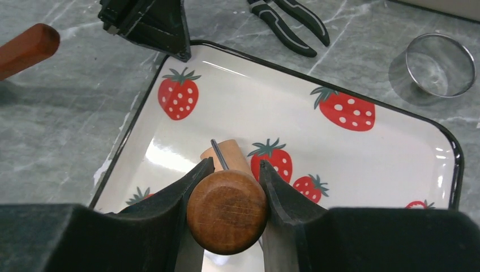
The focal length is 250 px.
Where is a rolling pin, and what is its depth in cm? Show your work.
Position in the image: (227, 205)
Edge pixels: (190, 197), (265, 197)
Apparent size = 265 - 190 = 75 px
Real size: about 2.8 cm
Depth = focal length * real size / apparent size = 250 * 2.8 / 75 = 9.3 cm
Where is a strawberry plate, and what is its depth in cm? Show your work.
Position in the image: (362, 155)
Edge pixels: (130, 127), (438, 123)
Apparent size = sqrt((438 - 130)^2 + (127 - 123)^2) = 308 px
Real size: about 34.7 cm
Depth = focal length * real size / apparent size = 250 * 34.7 / 308 = 28.2 cm
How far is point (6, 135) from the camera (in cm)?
26.8
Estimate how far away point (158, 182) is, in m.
0.261
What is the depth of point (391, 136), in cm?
28.4
